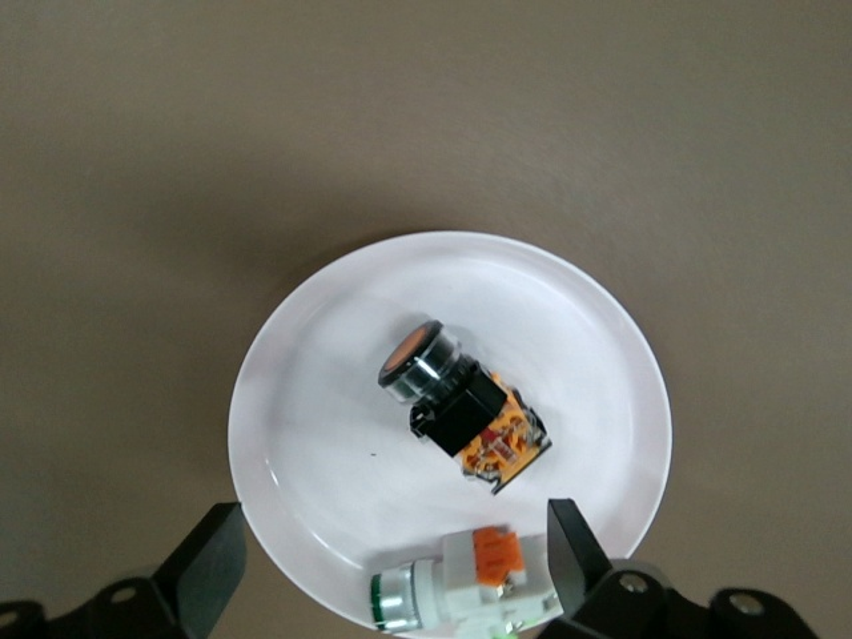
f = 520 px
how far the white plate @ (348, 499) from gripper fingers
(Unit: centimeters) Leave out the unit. 8.1
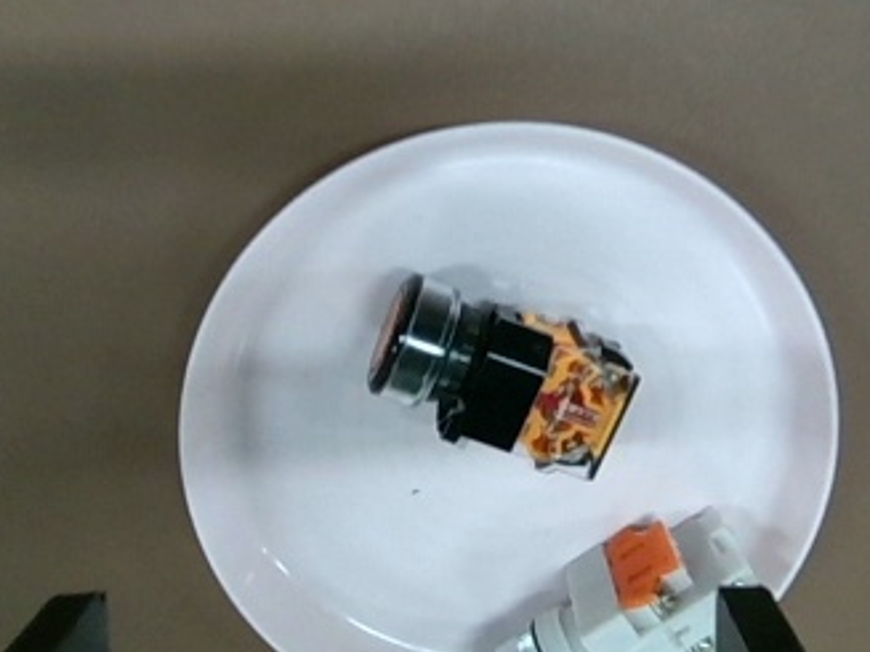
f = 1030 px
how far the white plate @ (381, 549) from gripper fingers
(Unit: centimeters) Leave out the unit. 15.1
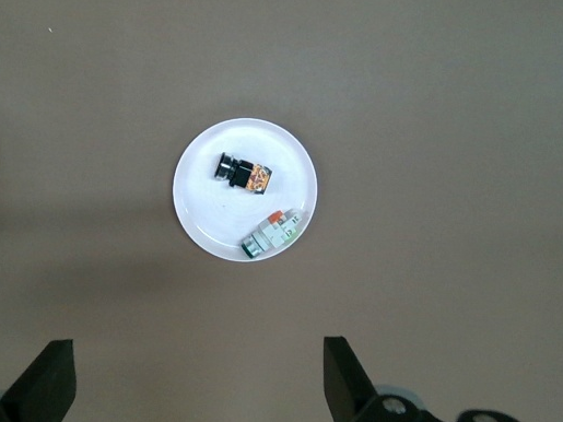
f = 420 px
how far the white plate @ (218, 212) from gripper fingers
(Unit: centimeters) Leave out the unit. 39.4
